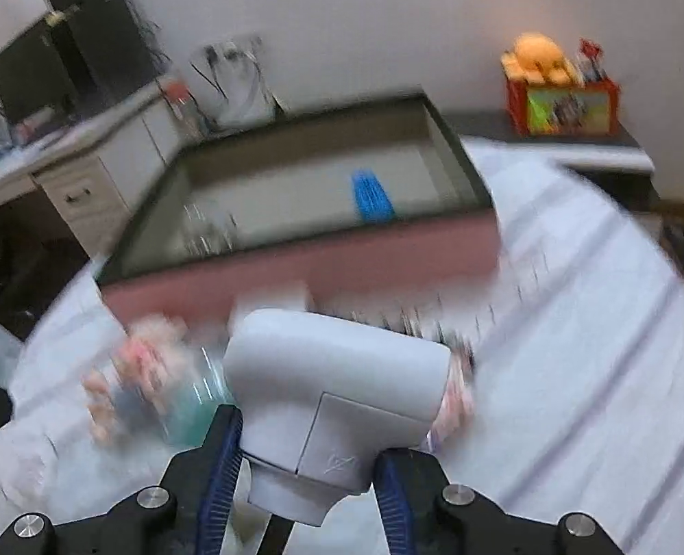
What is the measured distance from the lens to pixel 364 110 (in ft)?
1.386

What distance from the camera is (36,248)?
6.905 ft

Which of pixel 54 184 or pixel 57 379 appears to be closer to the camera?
pixel 57 379

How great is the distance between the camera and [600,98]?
37.05 inches

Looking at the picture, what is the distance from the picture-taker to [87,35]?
37.64 inches

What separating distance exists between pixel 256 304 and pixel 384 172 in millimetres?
198

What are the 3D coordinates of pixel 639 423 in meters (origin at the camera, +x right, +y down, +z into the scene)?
(0.154, 0.069, 0.166)

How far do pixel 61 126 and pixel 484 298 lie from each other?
1588mm

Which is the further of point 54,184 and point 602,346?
point 54,184

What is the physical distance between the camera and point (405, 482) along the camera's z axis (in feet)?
0.268

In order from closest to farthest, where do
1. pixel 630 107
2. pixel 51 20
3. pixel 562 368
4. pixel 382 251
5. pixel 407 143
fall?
1. pixel 562 368
2. pixel 382 251
3. pixel 407 143
4. pixel 51 20
5. pixel 630 107

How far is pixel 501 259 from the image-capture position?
0.277 m

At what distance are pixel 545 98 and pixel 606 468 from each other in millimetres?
1111

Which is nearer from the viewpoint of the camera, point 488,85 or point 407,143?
point 407,143

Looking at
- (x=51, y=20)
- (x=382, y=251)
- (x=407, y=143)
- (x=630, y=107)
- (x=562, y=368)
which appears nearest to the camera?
(x=562, y=368)

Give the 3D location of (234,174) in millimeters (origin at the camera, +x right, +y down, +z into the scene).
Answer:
(-120, -118, 458)

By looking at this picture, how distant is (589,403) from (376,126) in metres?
0.345

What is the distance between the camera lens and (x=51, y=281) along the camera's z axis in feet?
6.169

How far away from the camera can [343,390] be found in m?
0.092

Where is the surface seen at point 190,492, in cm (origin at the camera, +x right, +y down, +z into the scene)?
(-3.0, 4.3, 7.3)

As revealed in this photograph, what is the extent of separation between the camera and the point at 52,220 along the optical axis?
6.614 ft

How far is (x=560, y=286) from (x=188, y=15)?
1.455 meters

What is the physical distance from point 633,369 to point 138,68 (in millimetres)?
1499
